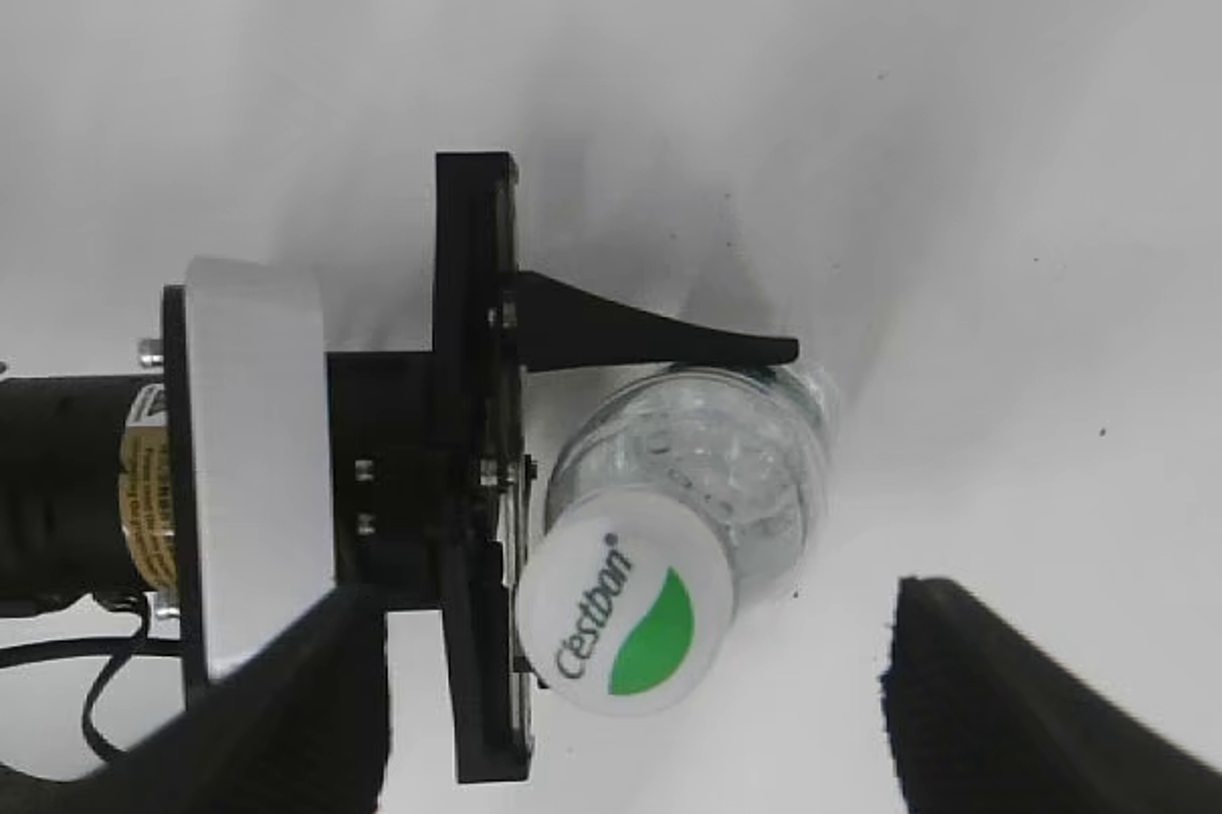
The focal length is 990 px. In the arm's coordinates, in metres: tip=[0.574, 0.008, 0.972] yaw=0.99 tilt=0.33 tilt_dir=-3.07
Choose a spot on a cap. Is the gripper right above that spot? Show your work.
Cap: at (611, 608)
Spot straight below the gripper: (670, 600)
Offset right in the picture ≈ -0.008 m
Offset up in the picture ≈ -0.002 m
Picture right, in the arm's axes = (cos(yaw), sin(yaw)) = (cos(0.99), sin(0.99)) = (0.549, 0.836)
Picture up, in the arm's axes = (-sin(yaw), cos(yaw)) = (-0.836, 0.549)
Move = offset right * picture right + offset up * picture up = -0.008 * (0.549, 0.836) + (-0.002) * (-0.836, 0.549) = (-0.003, -0.008) m
New position = tip + move = (0.574, 0.008) + (-0.003, -0.008) = (0.571, 0.000) m
Distance to move = sqrt((-0.003)^2 + (-0.008)^2) = 0.009 m
Lined up (within 0.02 m)? 0.009 < 0.02, so yes
